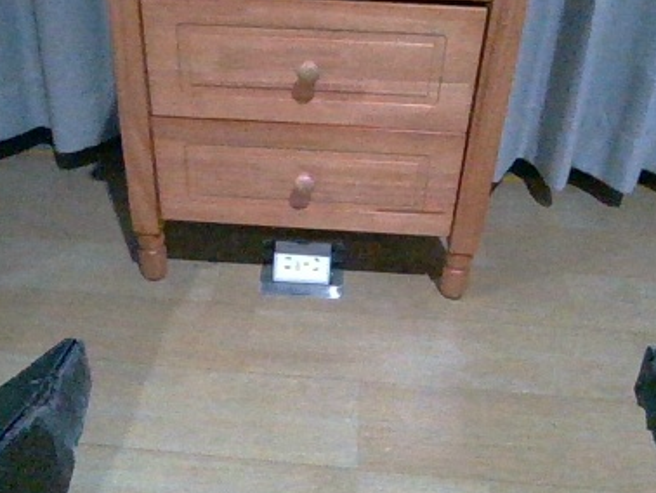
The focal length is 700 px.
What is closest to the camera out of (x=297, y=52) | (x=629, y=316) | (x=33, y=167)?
(x=297, y=52)

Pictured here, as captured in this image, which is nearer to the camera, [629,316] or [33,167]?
[629,316]

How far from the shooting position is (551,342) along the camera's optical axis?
898 mm

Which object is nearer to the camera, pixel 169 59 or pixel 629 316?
pixel 169 59

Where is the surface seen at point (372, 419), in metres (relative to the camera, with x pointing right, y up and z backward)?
(0.048, -0.191, -0.778)

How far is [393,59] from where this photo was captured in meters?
0.757

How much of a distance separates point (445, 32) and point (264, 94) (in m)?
0.211

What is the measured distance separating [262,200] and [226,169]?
0.061m

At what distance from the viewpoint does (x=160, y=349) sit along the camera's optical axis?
85.1cm

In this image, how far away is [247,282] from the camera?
0.974m

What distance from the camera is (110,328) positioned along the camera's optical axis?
34.65 inches

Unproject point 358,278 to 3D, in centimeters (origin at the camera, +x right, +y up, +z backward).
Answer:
(4.2, -4.5, -99.3)

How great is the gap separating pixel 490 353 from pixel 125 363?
449 millimetres

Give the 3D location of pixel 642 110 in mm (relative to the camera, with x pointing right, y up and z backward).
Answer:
(479, 208, -1064)

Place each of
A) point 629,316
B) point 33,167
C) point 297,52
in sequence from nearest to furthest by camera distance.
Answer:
point 297,52
point 629,316
point 33,167

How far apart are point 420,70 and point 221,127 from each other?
0.788ft

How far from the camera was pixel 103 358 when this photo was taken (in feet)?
2.738

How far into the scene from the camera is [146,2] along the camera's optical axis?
736 mm

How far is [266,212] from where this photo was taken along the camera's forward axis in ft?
2.879

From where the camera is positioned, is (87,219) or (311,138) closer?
(311,138)

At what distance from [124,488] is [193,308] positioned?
286mm

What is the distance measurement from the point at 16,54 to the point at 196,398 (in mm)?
683

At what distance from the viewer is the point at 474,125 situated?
2.582 ft
